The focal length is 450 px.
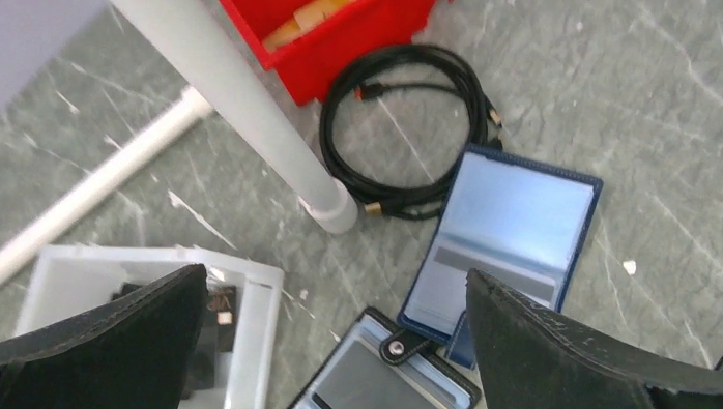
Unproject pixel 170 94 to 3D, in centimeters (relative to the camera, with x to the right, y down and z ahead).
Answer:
(-20.3, -11.6, 47.5)

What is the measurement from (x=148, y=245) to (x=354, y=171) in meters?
0.20

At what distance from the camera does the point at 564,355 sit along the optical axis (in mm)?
80

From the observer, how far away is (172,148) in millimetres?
447

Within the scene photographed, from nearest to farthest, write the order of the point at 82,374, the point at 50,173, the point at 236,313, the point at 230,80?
1. the point at 82,374
2. the point at 230,80
3. the point at 236,313
4. the point at 50,173

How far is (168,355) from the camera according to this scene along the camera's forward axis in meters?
0.12

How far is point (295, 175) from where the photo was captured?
0.898 ft

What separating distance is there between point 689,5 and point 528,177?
22.1 cm

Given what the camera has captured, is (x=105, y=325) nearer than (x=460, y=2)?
Yes

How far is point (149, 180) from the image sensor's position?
0.44 meters

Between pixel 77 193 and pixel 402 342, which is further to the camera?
pixel 77 193

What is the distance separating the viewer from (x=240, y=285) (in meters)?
0.36

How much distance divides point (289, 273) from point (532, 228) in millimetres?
194

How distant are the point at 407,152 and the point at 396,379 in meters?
0.19

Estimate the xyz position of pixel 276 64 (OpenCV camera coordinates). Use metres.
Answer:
(-0.068, -0.111, 0.358)

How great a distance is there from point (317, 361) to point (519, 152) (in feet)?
0.76

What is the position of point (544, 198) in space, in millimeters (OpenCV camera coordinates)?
(133, -4, 327)

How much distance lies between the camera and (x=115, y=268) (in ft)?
1.14

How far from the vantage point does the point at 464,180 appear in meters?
0.35

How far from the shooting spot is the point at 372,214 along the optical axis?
1.228 ft

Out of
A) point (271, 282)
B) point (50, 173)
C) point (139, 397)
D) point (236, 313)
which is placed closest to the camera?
point (139, 397)

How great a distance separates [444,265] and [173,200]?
26.3 centimetres

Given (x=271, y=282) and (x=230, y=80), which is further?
(x=271, y=282)
